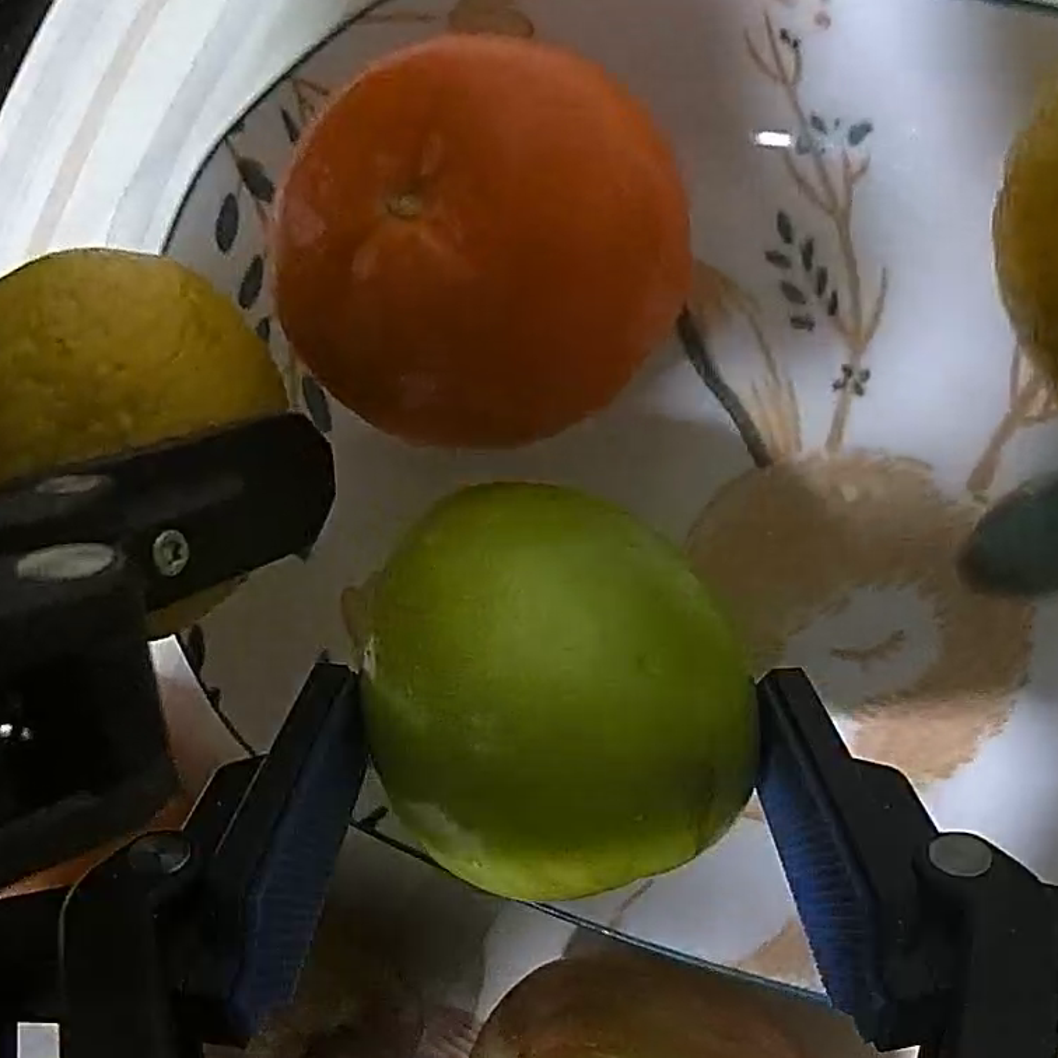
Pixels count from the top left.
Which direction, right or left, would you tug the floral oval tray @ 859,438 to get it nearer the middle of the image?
left
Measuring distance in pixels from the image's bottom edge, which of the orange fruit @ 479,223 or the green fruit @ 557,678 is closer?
the green fruit
